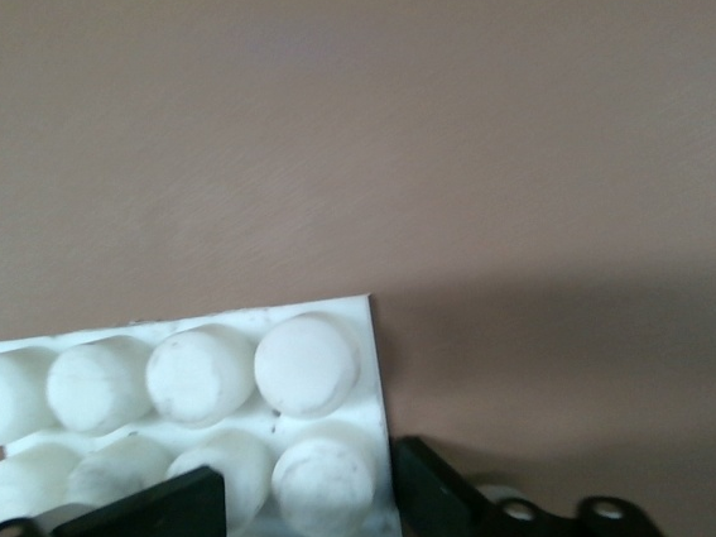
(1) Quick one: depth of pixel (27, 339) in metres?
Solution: ~0.154 m
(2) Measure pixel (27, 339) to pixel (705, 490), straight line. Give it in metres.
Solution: ~0.208 m
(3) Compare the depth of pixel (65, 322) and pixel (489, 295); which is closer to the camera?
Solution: pixel (489, 295)
